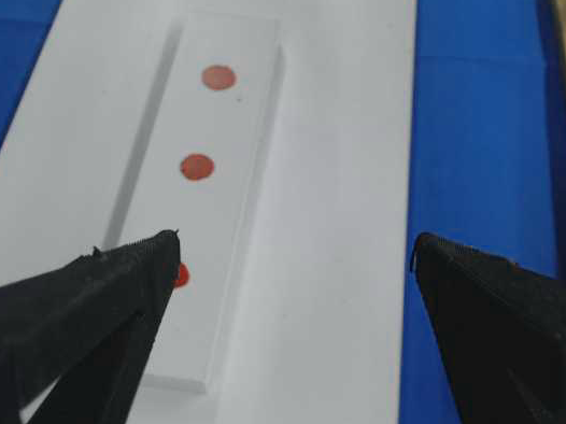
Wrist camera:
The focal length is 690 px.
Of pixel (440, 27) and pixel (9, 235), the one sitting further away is pixel (440, 27).
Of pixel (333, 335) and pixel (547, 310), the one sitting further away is pixel (333, 335).
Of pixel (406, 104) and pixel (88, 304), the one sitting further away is pixel (406, 104).
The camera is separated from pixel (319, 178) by 0.387 meters.
